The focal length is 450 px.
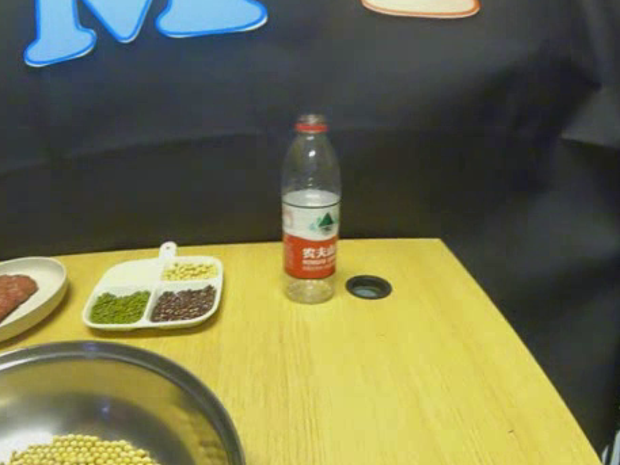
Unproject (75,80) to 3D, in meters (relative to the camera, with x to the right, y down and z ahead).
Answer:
(-0.314, -0.265, 0.522)

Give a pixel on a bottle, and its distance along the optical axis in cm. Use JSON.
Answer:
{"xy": [311, 209], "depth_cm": 44.1}

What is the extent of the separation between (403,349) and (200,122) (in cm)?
41.8

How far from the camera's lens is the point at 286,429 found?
0.975 ft

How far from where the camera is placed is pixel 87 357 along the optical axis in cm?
29.1

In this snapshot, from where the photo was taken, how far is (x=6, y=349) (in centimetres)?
38.3

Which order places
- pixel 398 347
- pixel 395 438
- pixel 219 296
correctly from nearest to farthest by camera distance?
1. pixel 395 438
2. pixel 398 347
3. pixel 219 296

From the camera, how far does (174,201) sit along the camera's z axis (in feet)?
2.004

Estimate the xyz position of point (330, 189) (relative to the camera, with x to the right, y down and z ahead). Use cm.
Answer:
(2.1, -5.1, 44.1)

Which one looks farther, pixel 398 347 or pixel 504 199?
pixel 504 199

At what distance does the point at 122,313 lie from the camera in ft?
1.450

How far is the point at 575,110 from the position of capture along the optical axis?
0.539 meters

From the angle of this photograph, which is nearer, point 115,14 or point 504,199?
point 115,14

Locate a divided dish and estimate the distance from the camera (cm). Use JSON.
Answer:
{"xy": [153, 294], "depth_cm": 47.4}

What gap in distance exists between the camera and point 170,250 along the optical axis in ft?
1.915

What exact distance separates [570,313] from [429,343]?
1.262 feet

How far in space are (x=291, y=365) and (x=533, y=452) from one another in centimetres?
23.0

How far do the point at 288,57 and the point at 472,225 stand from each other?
0.374m

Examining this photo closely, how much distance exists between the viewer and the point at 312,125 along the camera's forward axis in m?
0.429
